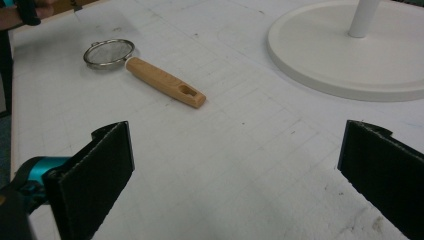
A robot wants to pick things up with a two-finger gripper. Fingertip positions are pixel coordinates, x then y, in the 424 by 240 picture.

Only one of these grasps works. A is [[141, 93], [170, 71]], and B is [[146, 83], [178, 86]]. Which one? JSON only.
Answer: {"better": "A", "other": "too_narrow"}

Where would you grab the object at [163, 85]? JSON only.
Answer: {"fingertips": [[142, 98], [171, 68]]}

